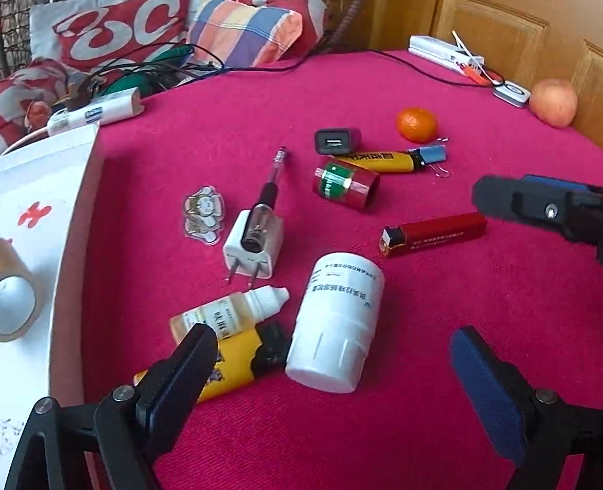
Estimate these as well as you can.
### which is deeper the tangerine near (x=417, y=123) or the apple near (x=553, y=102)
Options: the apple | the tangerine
the apple

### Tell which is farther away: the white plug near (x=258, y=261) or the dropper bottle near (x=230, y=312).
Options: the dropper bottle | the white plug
the white plug

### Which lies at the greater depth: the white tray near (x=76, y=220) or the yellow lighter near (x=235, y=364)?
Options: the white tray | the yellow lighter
the white tray

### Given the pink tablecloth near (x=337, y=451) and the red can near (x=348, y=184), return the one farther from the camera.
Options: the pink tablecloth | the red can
the red can

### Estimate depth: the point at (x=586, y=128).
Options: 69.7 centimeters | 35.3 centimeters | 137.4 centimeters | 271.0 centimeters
35.3 centimeters

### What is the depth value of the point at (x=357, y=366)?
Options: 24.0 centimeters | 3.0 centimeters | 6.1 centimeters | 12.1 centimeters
12.1 centimeters

